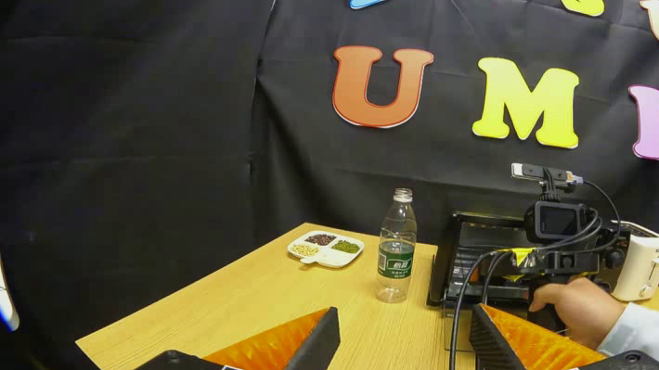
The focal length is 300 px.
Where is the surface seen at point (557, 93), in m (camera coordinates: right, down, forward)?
(0.659, -0.326, 0.653)

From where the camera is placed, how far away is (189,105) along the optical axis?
0.698 meters

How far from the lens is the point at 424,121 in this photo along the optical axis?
2.608 feet

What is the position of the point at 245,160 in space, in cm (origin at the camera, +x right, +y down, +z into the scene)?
(-26.1, -8.1, 88.5)

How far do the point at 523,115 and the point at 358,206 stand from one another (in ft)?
1.902

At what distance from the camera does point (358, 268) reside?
578mm

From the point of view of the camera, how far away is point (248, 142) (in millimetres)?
881

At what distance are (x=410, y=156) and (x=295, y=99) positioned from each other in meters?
0.403

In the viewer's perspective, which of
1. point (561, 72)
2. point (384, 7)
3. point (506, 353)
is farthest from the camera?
point (384, 7)

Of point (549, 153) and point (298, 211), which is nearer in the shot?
point (549, 153)

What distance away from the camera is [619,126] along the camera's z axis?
0.552 metres

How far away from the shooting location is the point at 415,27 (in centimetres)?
78.4

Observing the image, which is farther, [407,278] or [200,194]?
[200,194]

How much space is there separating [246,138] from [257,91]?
0.574 ft

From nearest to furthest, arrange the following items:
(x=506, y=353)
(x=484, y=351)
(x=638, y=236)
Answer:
(x=506, y=353) → (x=484, y=351) → (x=638, y=236)

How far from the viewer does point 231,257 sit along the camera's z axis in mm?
880

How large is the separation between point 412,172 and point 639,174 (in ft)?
2.434

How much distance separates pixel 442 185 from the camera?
78.2 cm

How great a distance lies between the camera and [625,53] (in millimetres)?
510

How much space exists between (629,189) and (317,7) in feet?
4.019

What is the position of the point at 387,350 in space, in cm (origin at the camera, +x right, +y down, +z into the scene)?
(6.1, 24.8, 33.2)

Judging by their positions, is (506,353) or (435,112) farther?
(435,112)

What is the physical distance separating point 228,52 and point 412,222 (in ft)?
2.376
